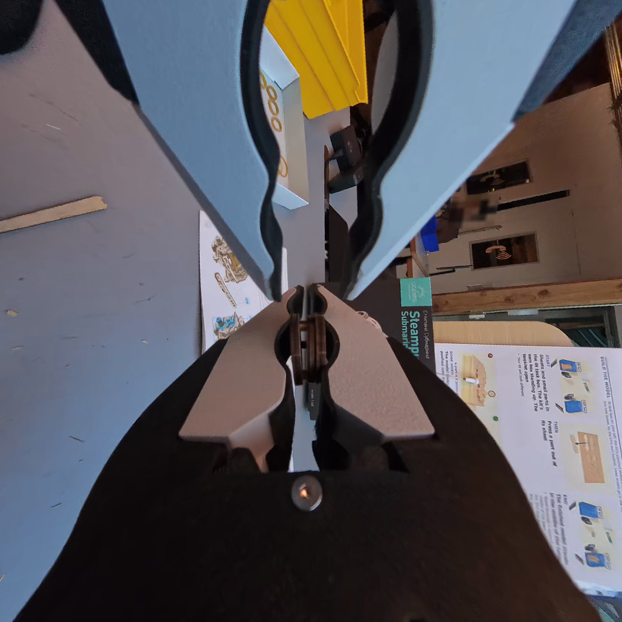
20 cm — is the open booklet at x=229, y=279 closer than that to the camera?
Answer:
no
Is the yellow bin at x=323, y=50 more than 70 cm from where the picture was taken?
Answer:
no
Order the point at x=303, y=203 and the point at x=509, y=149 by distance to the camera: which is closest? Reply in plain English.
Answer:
The point at x=303, y=203 sits closer.
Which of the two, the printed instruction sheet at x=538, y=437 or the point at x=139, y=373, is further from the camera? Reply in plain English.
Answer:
The printed instruction sheet at x=538, y=437 sits farther back.
